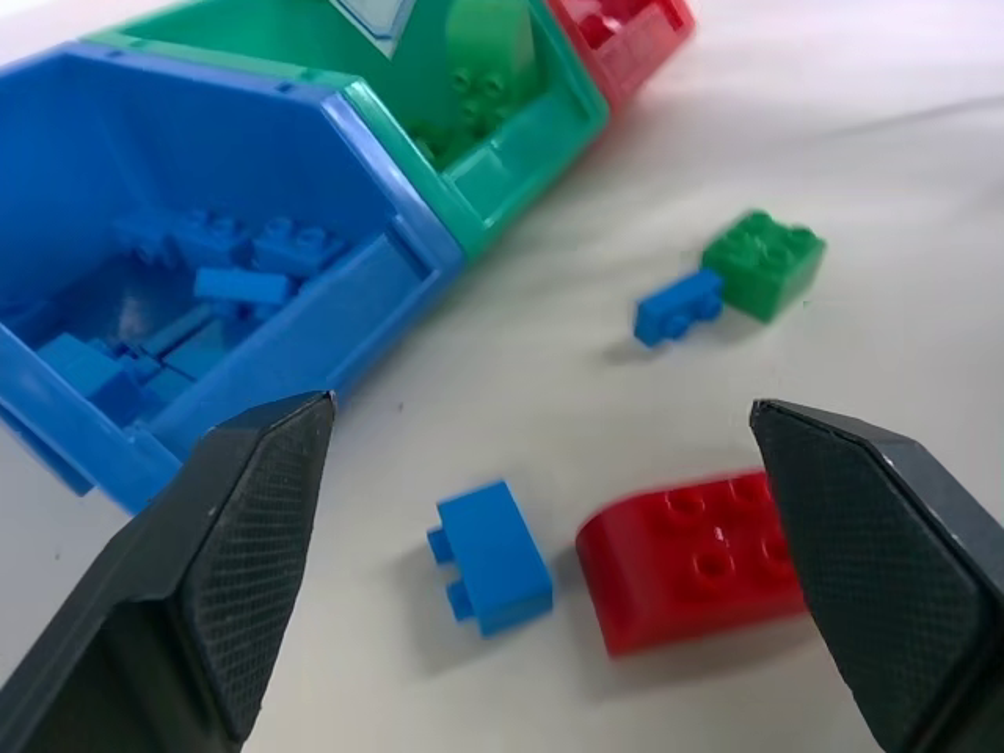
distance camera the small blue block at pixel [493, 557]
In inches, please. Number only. 5.8
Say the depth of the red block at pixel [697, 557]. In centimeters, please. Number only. 13.5
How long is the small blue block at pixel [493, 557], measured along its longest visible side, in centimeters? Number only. 3.5
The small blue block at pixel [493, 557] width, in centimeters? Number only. 2.0
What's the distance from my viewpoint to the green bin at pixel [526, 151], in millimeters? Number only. 242
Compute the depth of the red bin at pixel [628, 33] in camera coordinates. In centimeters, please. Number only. 30.1
